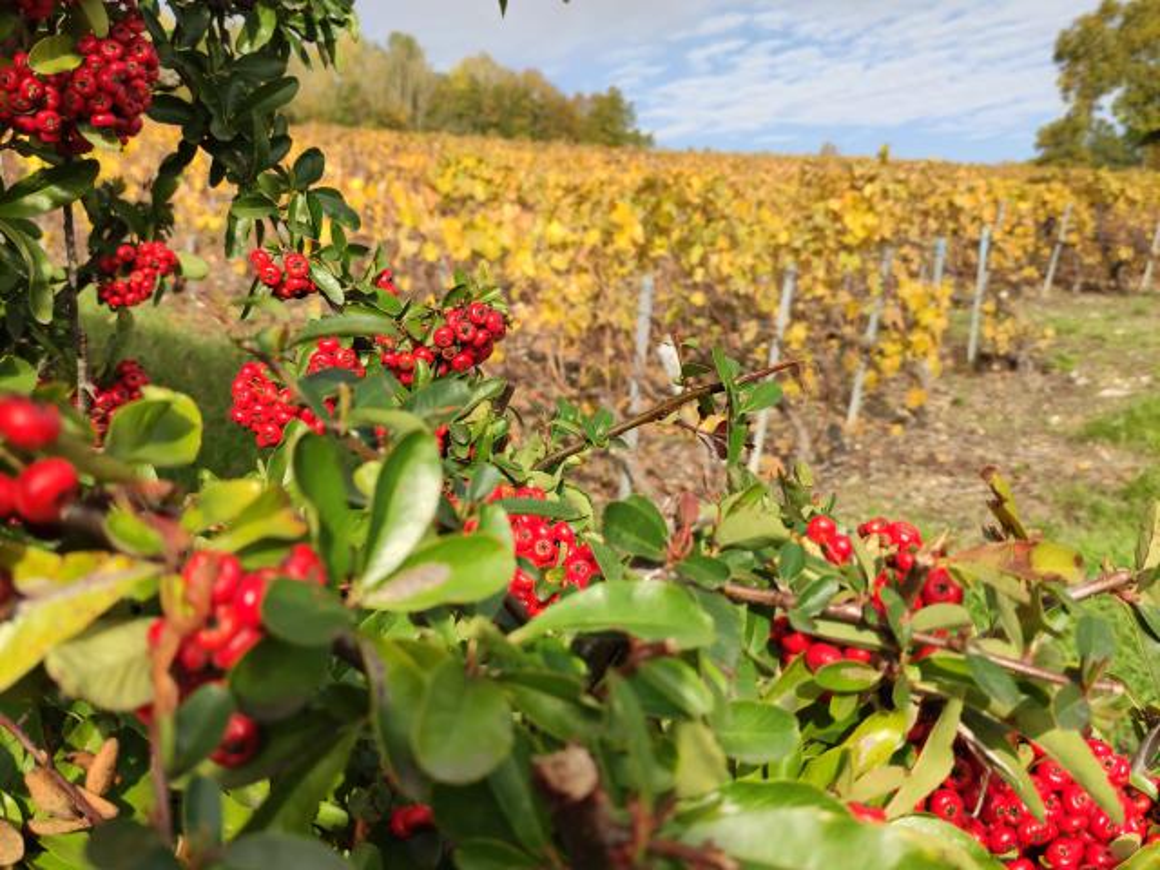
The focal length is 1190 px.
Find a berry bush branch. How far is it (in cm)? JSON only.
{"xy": [921, 638], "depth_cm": 25.6}
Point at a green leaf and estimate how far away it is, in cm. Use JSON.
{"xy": [628, 615], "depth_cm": 22.1}
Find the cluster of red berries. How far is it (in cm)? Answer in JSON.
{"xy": [227, 629], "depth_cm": 19.8}
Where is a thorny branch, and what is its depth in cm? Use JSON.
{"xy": [666, 410], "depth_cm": 38.4}
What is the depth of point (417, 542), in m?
0.214
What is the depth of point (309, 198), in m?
0.475
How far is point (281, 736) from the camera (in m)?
0.208
